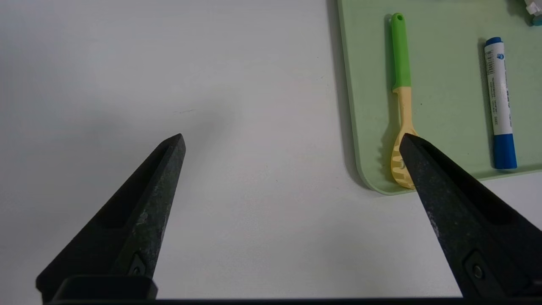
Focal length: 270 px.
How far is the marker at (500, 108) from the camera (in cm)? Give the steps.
Physical span ≈ 14.2 cm
Edges: (494, 37), (505, 168)
Span in pixels = √((505 - 494)² + (168 - 37)²) = 131 px
Depth = focal length × physical span / span in pixels = 270 × 14.2 / 131 = 29.3 cm
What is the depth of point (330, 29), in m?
0.265
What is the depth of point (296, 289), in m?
0.246
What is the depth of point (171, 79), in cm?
23.0
